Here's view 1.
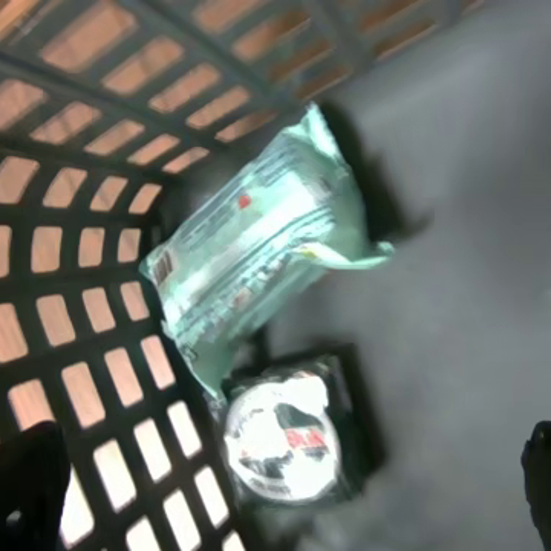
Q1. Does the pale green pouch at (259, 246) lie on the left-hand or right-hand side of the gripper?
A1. Left

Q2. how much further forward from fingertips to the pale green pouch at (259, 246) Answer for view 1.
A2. 115 mm

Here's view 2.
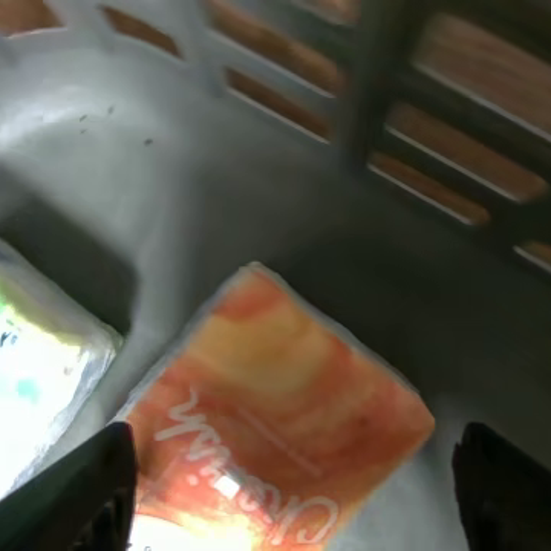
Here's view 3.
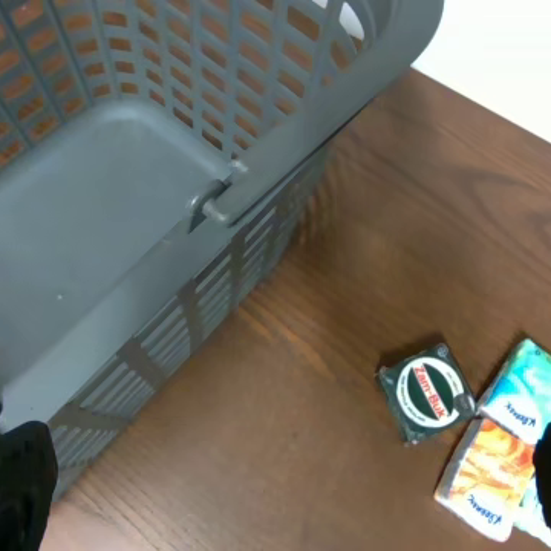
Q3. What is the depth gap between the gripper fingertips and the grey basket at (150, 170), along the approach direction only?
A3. 379 mm

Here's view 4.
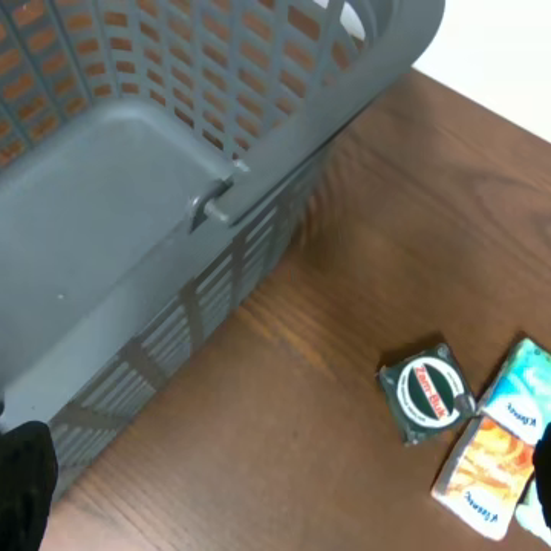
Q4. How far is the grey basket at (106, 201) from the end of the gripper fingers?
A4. 393 mm

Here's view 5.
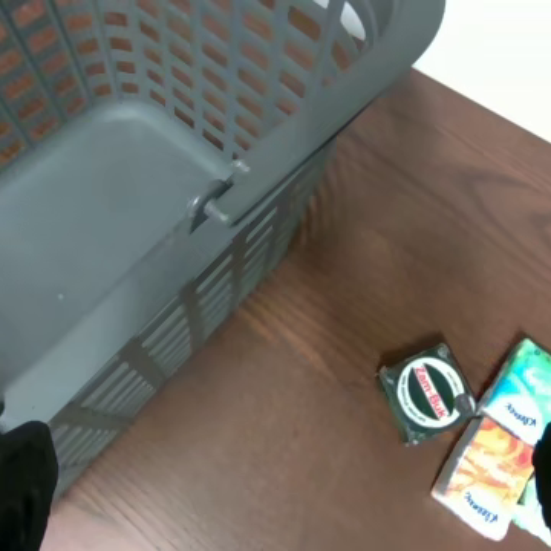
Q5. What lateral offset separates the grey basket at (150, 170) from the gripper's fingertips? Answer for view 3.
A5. Left: 129 mm

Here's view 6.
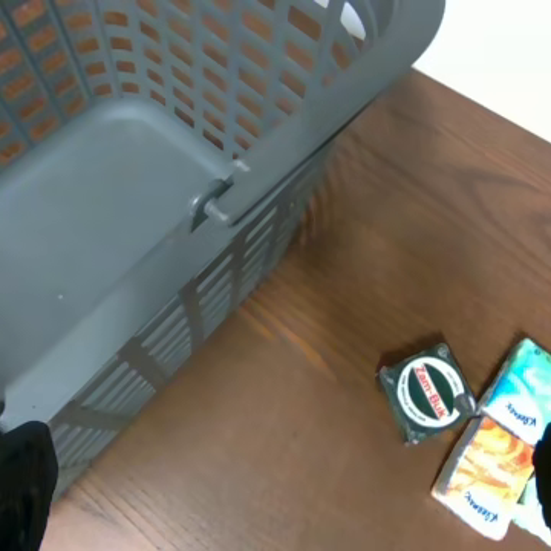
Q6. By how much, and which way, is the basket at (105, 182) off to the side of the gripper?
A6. Left: 168 mm

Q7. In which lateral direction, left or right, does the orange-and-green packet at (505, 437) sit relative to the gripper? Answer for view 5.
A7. Right

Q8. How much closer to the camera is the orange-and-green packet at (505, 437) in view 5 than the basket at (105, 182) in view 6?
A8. 58 mm

